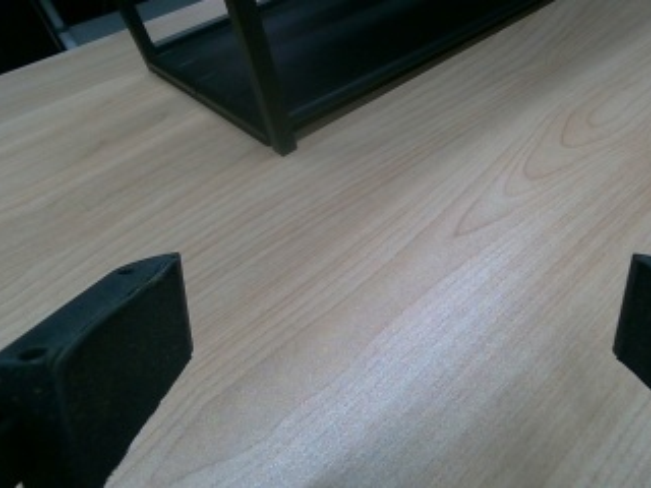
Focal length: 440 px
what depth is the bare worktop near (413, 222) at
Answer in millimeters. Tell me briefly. That's 176 mm.
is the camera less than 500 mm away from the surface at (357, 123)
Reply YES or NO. YES
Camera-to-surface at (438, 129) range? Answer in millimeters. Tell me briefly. It's 222 mm away.
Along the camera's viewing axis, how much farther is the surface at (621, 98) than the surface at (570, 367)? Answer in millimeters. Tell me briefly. The surface at (621, 98) is 90 mm farther back.
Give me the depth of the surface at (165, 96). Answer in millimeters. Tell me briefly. It's 315 mm away.
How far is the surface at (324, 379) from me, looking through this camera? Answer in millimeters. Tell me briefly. The surface at (324, 379) sits about 135 mm away.
